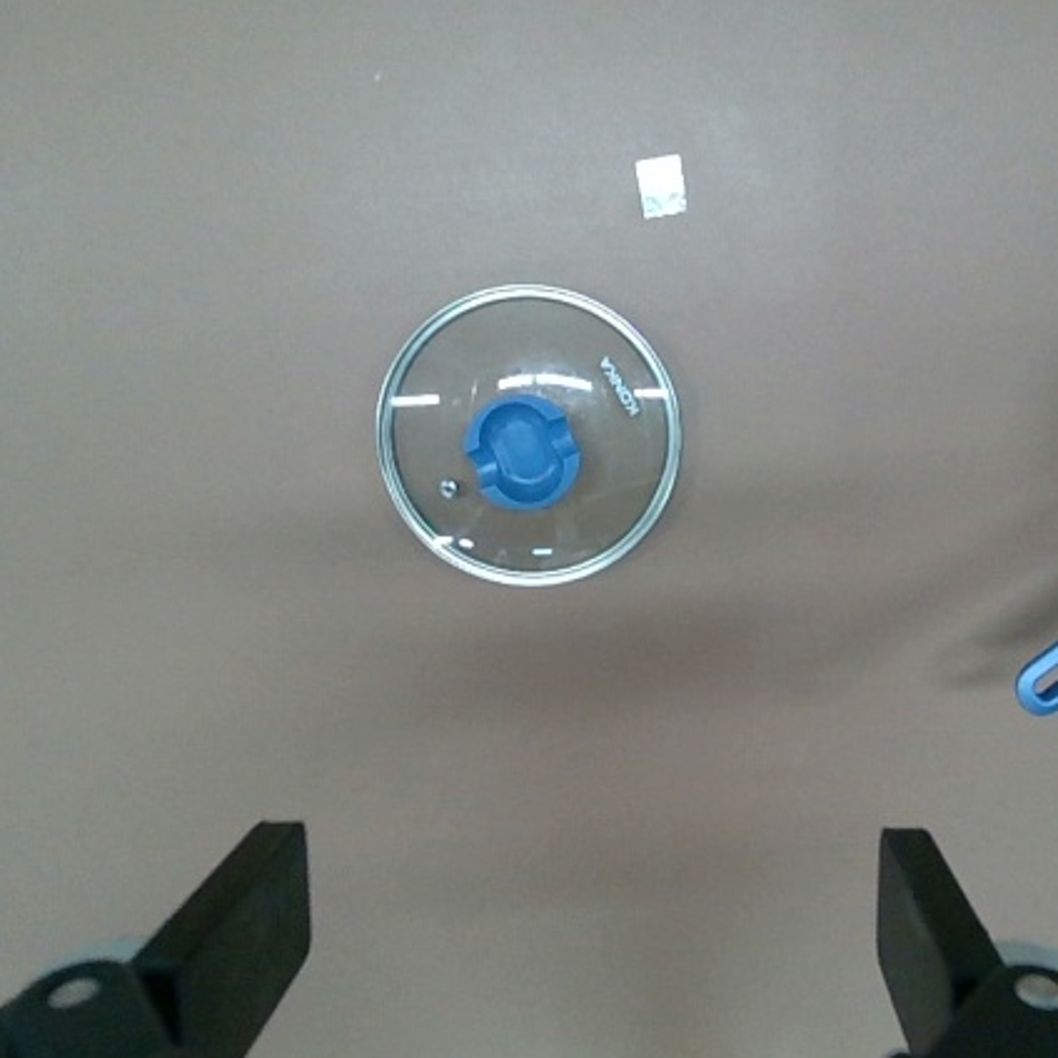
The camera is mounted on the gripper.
Q: From where this photo was taken, how far away is the small white tag @ (660,175) in inches?
A: From the lens, the small white tag @ (660,175) is about 20.9 in away.
Q: From where this photo was taken, how far away is the blue knob @ (520,445) in inches?
A: From the lens, the blue knob @ (520,445) is about 19.6 in away.
Q: How wide does the hand have to open to take the blue knob @ (520,445) in inches?
A: For the blue knob @ (520,445), the width is 2.0 in.
